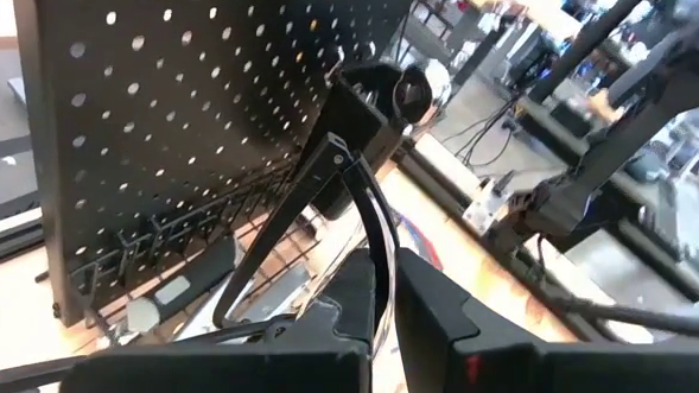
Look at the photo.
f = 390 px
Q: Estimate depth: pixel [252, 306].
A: 37 cm
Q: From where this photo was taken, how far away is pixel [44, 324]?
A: 32 cm
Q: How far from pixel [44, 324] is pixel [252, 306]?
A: 17 cm
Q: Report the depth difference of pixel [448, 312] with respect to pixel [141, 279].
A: -28 cm
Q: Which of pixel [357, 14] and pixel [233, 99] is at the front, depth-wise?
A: pixel [233, 99]
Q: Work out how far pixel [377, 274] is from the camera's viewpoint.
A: 10 cm
